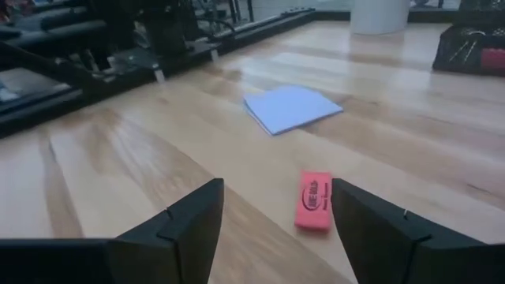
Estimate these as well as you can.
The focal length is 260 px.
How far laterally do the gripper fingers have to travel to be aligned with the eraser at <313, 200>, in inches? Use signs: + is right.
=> 1.0
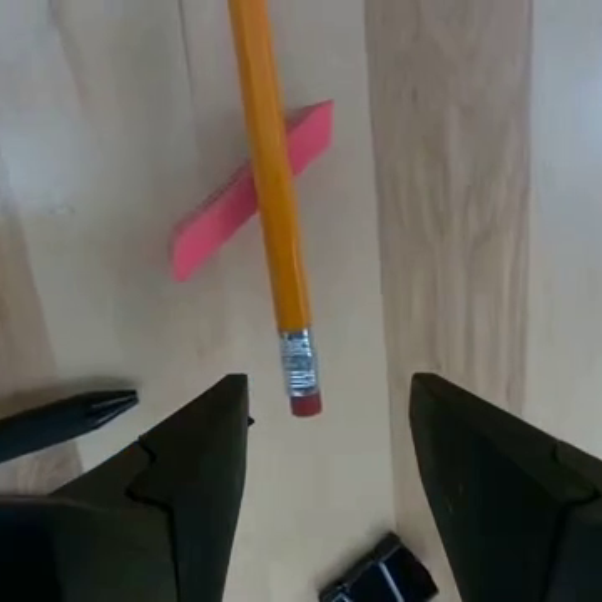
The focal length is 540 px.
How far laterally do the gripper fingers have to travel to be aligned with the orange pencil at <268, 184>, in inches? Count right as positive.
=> -0.5
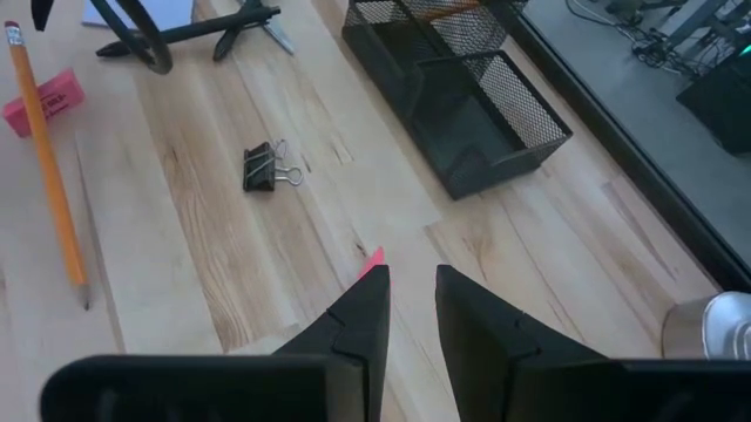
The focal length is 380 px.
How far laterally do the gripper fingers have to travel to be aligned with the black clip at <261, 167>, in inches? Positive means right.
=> -3.6
